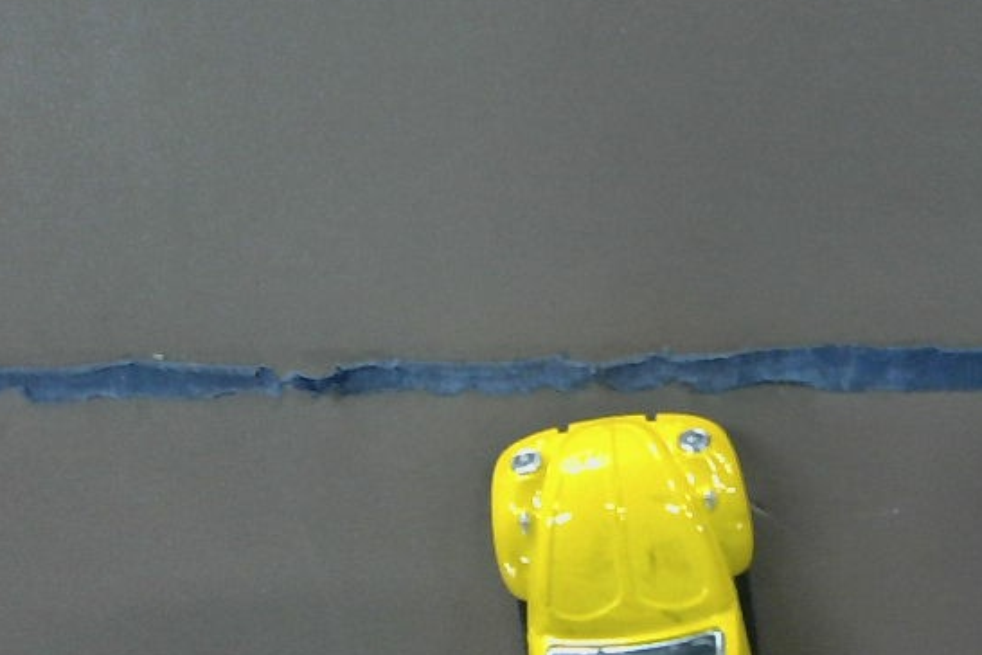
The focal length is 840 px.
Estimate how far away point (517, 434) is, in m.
0.17
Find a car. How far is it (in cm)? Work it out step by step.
Position in the image: (619, 511)
Opposite edges: (507, 588), (745, 571)
Size in pixels = sqrt((745 - 507)^2 + (588 - 571)^2) = 239 px
Physical size: about 4.4 cm
Distance = focal length * physical size / size in pixels = 840 * 4.4 / 239 = 15.5 cm
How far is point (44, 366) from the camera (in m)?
0.18
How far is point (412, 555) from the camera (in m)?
0.18
